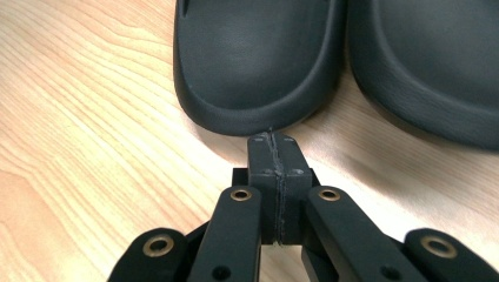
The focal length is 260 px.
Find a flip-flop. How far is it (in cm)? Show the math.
Location: (259, 47)
Edges: (174, 67), (340, 67)
Size in pixels = 340 − 174 = 166 px
Actual size ≈ 7.6 cm
Depth = focal length × actual size ÷ size in pixels = 260 × 7.6 ÷ 166 = 11.9 cm
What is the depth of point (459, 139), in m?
0.081
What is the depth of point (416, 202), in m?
0.110
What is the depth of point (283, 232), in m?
0.081
